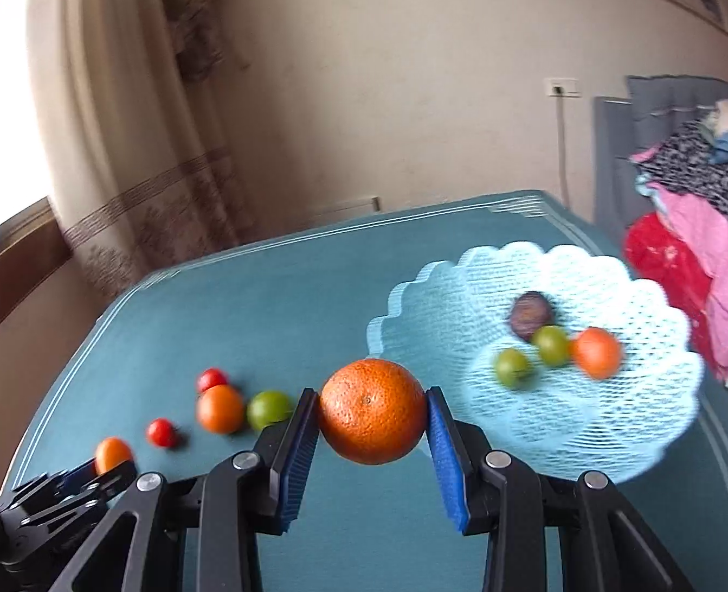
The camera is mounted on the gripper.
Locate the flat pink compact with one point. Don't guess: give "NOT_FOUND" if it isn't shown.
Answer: NOT_FOUND
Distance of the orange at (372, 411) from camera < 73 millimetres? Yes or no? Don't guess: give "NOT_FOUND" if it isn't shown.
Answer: No
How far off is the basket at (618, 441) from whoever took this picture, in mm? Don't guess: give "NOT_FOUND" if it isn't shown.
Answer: 137
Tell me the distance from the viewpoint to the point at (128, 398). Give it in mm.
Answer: 290
